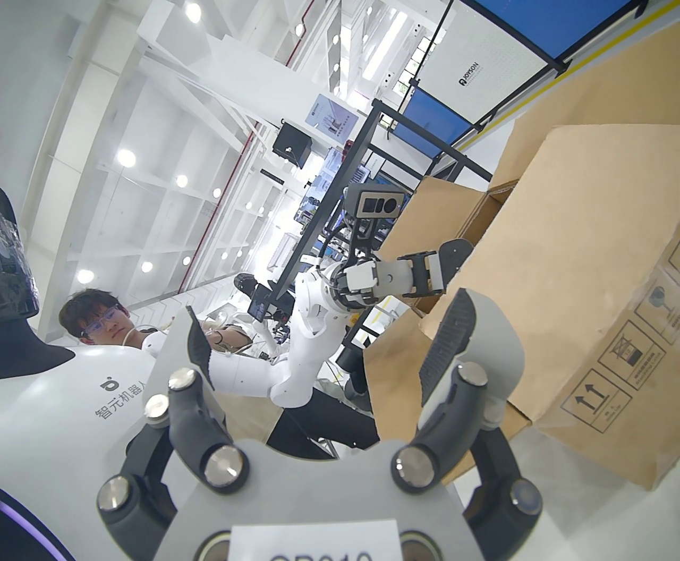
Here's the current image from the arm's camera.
1. Depth order question: does the surface at column 194, row 436 come after the white table at column 574, row 509 going away from the camera? True or false?
false
2. What is the distance between the camera and the surface at column 159, row 365?
It's about 0.087 metres away.
3. Find the real distance, not the image one, between the surface at column 545, row 75 and the surface at column 577, row 35.
My estimate is 0.467 metres.
4. please estimate depth for the surface at column 547, row 390
Close to 0.166 metres.
